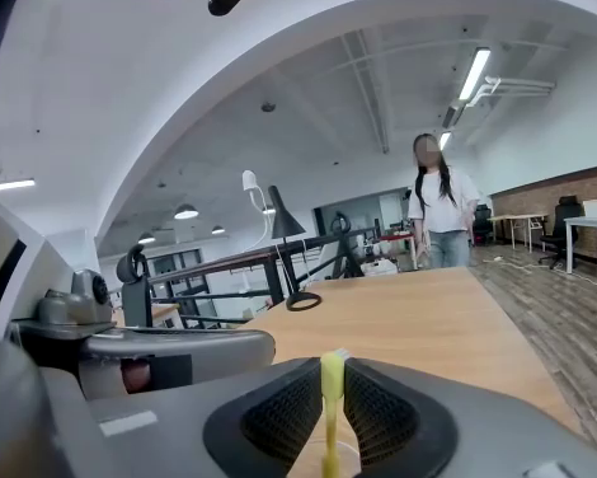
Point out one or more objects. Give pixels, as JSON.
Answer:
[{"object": "yellow-green toothbrush", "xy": [329, 453]}]

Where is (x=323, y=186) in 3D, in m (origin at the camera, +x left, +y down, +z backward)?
(-0.702, -1.568, -5.594)

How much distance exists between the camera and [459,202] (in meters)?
1.04

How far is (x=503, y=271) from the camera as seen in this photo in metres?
1.86

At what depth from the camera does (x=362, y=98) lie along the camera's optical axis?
3.08 metres

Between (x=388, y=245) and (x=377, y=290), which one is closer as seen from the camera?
(x=377, y=290)

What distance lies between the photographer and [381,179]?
16.457 ft

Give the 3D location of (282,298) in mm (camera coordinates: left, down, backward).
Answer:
(89, 310, -991)

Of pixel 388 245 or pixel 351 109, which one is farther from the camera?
pixel 351 109

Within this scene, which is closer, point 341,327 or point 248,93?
point 341,327

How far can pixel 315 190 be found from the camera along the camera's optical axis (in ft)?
18.61

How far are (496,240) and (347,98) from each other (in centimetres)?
518.4

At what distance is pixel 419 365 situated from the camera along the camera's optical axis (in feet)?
0.81

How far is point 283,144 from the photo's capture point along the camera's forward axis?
4.38 metres

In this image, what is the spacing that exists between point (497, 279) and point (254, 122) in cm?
477.2

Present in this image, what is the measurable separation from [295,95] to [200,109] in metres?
2.20

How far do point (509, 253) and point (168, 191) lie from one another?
8.08 m

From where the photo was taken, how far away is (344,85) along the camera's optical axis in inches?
108.32
